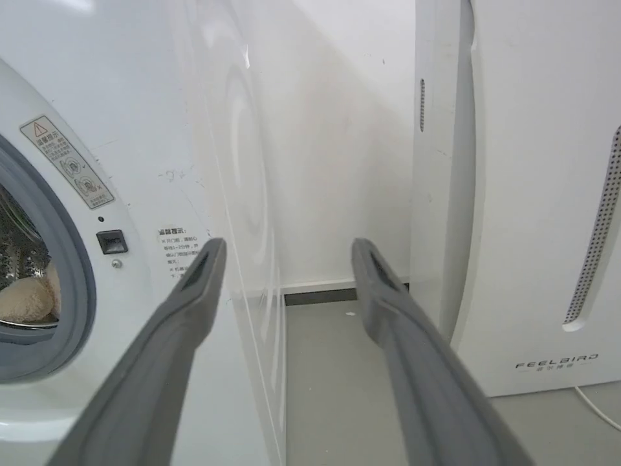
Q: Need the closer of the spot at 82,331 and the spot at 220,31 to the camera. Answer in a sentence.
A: Out of the spot at 82,331 and the spot at 220,31, closest to the camera is the spot at 82,331.
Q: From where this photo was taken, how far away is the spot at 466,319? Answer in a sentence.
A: The picture puts the spot at 466,319 at a depth of 515 millimeters.
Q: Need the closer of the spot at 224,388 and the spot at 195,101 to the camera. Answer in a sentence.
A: Between the spot at 224,388 and the spot at 195,101, the one more in the foreground is the spot at 195,101.
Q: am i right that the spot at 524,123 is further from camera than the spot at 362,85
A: No
